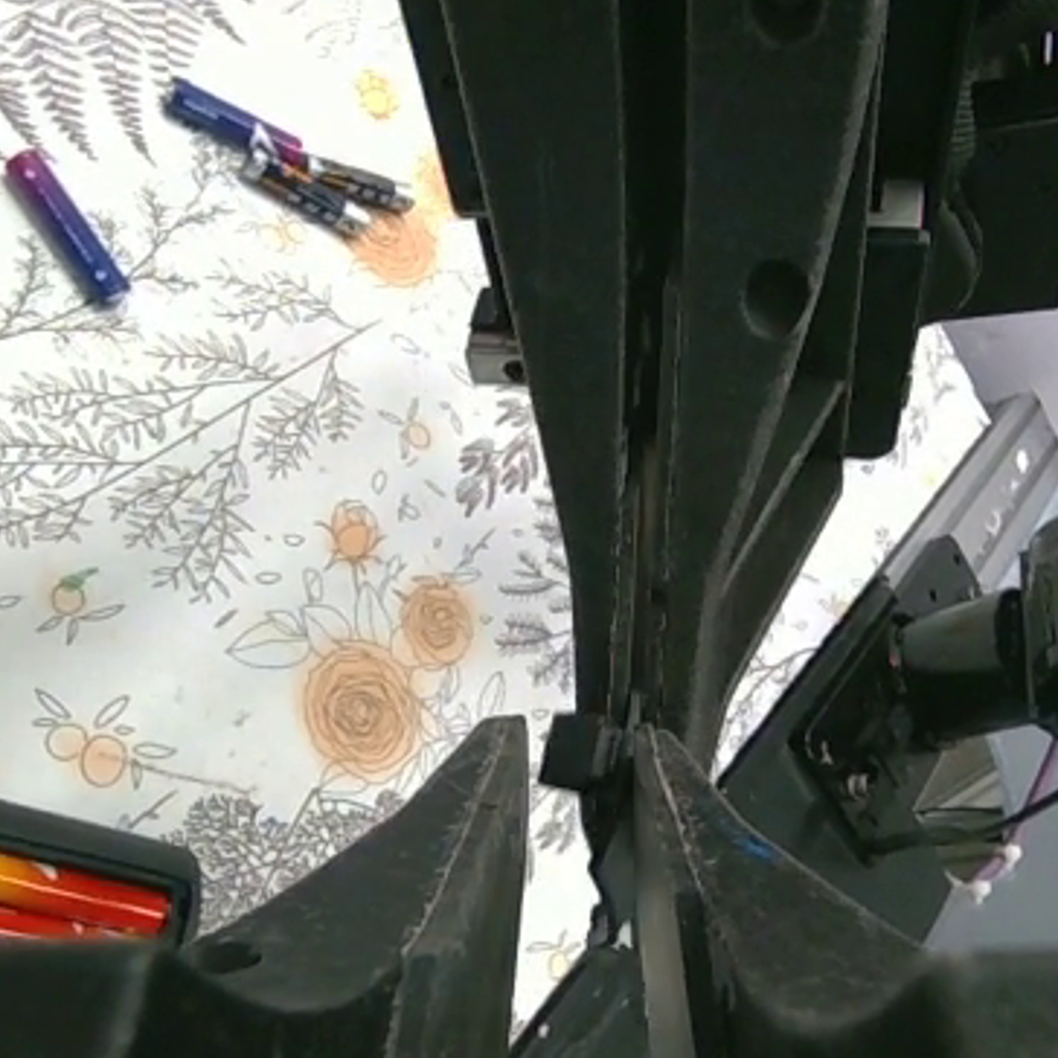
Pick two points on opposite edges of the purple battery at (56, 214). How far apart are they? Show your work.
Actual size ≈ 4.4 cm
Edge pixels: (15, 154), (115, 297)
Size in the image = √((115 − 15)² + (297 − 154)²) = 174 px
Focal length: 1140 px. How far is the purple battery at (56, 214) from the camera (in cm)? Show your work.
Depth = focal length × actual size ÷ size in the image = 1140 × 4.4 ÷ 174 = 28.8 cm
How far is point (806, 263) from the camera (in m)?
0.137
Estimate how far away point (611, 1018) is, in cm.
37.3
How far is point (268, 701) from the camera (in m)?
0.317
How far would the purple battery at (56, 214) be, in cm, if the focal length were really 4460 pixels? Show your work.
Depth = focal length × actual size ÷ size in the image = 4460 × 4.4 ÷ 174 = 112.8 cm
